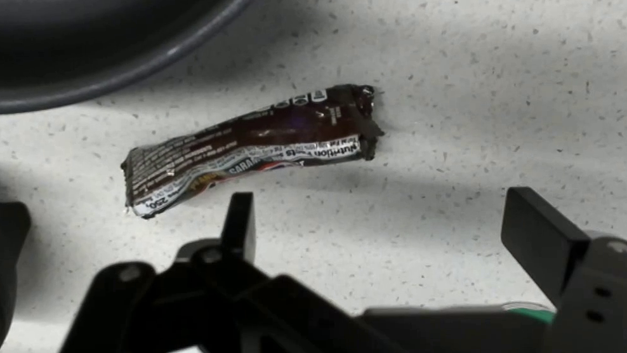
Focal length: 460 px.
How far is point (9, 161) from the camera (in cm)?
23.9
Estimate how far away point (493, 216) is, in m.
0.256
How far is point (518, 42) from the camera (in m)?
0.204
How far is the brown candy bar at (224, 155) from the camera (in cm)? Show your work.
True span ≈ 11.9 cm
Edges: (125, 182), (370, 117)
Apparent span = √((370 - 125)² + (182 - 117)²) = 253 px
Depth = focal length × true span / apparent span = 460 × 11.9 / 253 = 21.6 cm
